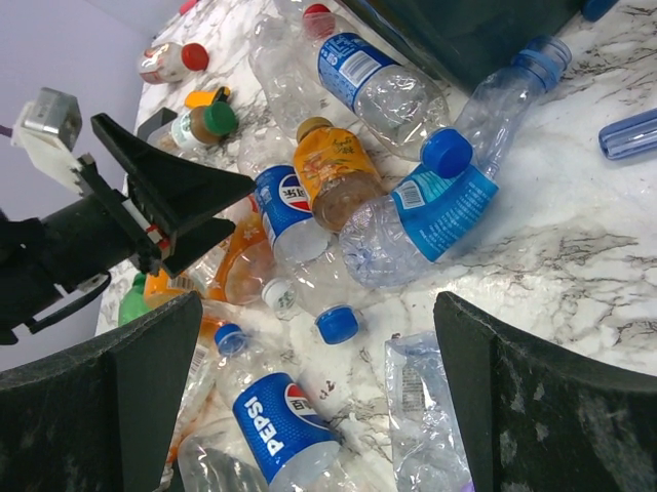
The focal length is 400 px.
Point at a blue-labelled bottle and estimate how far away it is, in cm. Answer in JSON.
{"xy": [395, 236], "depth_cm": 28.8}
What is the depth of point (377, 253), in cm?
29.8
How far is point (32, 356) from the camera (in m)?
0.71
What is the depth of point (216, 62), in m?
0.63
